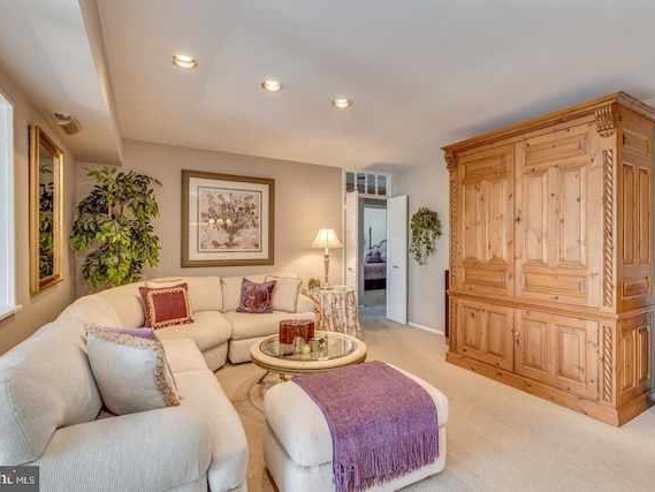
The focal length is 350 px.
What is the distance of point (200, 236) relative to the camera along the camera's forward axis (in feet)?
14.2

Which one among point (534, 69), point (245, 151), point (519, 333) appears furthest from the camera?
point (245, 151)

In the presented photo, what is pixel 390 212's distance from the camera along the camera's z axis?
18.6ft

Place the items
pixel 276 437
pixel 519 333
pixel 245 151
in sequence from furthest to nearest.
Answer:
pixel 245 151, pixel 519 333, pixel 276 437

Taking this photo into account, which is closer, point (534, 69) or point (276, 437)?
point (276, 437)

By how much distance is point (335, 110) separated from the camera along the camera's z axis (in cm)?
304

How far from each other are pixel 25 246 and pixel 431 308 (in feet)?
14.7

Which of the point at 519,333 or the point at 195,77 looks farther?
the point at 519,333

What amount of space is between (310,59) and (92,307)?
2.19m

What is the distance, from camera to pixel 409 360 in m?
3.76

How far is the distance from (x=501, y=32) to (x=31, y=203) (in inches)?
120

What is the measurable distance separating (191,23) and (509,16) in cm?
167

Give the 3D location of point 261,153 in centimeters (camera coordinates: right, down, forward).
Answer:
(-86, -121, 453)

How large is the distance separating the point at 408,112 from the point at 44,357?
9.78ft

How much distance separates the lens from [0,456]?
1035mm

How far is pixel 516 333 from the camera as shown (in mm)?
3053

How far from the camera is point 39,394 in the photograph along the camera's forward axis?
116 cm

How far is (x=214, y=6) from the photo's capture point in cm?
173

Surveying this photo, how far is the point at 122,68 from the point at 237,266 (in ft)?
8.82

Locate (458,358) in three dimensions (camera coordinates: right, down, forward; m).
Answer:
(1.36, 1.17, 3.59)

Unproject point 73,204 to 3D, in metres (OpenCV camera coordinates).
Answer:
(-2.65, -0.43, 3.60)

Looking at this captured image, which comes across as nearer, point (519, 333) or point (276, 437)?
point (276, 437)

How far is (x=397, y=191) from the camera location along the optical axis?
563 cm
